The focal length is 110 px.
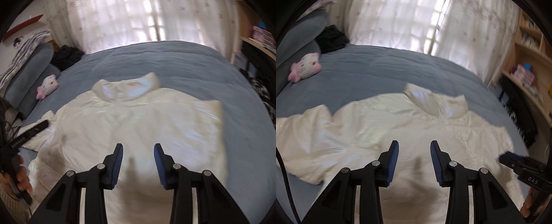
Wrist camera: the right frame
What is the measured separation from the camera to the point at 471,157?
0.708 feet

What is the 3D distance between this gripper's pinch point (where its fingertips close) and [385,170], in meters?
0.07

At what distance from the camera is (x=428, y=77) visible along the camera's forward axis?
0.52 meters

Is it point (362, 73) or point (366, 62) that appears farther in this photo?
point (366, 62)

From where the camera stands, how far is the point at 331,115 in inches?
9.54

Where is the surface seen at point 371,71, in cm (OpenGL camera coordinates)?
(-19.6, 21.6, -44.5)

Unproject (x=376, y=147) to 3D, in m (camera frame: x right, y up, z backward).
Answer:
(-0.067, -0.056, -0.182)

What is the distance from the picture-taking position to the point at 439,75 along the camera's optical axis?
0.58m

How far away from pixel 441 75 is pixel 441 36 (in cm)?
65.0

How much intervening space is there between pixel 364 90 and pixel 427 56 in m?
0.81

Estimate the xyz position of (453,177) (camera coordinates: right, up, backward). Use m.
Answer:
(0.029, -0.043, -0.062)

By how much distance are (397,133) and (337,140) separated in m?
0.12

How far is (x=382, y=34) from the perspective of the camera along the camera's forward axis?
0.82 meters

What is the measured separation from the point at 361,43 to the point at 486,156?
1359 millimetres

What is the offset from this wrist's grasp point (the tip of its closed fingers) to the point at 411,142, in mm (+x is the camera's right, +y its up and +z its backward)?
(-4, -17, -80)

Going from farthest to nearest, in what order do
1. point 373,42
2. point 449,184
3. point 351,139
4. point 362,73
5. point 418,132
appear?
point 373,42 → point 362,73 → point 418,132 → point 351,139 → point 449,184

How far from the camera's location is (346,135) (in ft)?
0.58

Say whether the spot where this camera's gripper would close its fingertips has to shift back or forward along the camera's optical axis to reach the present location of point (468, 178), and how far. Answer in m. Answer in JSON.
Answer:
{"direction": "back", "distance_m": 0.071}

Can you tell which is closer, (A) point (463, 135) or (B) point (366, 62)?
(A) point (463, 135)

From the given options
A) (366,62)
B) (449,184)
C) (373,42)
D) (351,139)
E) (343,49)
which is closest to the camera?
(449,184)

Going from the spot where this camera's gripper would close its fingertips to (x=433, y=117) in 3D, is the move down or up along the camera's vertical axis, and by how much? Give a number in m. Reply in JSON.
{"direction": "up", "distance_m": 0.034}

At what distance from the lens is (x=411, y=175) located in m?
0.16

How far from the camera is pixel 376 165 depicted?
0.217 ft

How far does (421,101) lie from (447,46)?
1.01 m

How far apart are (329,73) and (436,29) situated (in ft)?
3.40

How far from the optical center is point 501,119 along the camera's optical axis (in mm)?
458

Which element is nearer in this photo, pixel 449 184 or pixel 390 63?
pixel 449 184
